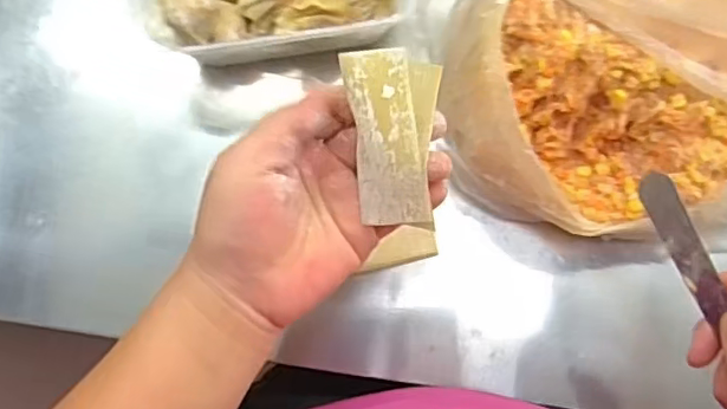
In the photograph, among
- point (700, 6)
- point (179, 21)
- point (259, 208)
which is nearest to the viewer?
point (259, 208)

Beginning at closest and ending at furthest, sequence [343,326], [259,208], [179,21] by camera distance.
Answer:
[259,208] < [179,21] < [343,326]

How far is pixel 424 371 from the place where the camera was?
2.191ft

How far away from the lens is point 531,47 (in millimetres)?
390

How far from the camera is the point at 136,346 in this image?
12.28 inches

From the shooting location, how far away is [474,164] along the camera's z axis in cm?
41.8

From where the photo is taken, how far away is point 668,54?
37.8cm

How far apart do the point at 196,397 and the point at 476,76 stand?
0.230m

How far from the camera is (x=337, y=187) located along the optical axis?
0.340 metres

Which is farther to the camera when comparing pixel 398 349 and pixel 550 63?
pixel 398 349

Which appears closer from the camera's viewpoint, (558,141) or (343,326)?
(558,141)

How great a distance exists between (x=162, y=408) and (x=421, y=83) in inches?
7.21

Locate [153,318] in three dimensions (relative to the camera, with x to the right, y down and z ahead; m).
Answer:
(-0.091, 0.052, 0.314)

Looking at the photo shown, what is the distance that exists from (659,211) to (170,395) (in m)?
0.258

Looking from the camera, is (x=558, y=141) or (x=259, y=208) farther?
(x=558, y=141)

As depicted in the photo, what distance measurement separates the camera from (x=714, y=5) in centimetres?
37.3

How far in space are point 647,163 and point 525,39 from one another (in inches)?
4.23

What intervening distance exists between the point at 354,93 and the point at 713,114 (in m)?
0.219

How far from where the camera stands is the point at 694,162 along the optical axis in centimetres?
38.1

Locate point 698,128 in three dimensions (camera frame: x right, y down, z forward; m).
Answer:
(0.198, -0.046, 0.371)

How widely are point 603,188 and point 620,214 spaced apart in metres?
0.022

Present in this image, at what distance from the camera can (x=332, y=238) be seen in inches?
13.27

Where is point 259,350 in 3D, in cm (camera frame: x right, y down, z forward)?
(-4.8, 7.1, 32.8)
